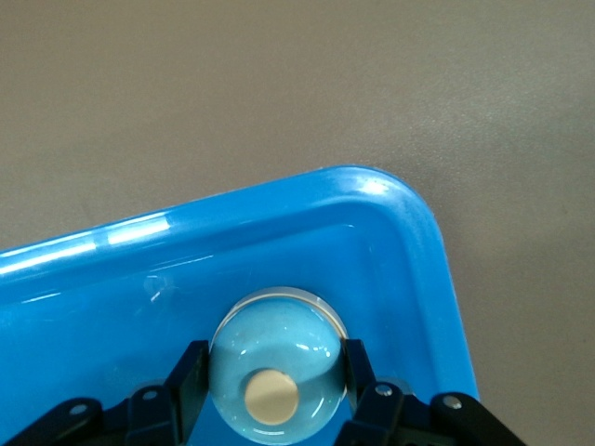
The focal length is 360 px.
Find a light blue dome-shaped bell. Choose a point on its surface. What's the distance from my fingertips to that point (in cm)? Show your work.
Where the fingertips would meet: pixel (275, 355), depth ~ 16.4 cm
Light blue dome-shaped bell: pixel (275, 362), depth ~ 13.4 cm
Forward = object depth - fingertip depth = 13.4 - 16.4 = -3.0 cm
Right of the fingertips ~ 0.2 cm
Down from the fingertips ~ -0.8 cm
Straight-line distance = sqrt(forward**2 + right**2 + down**2) = sqrt((-3.0)**2 + 0.2**2 + (-0.8)**2) = 3.1 cm
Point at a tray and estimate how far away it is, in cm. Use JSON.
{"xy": [104, 304], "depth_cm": 17.6}
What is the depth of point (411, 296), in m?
0.14
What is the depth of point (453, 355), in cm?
13.8
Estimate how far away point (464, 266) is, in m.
0.17
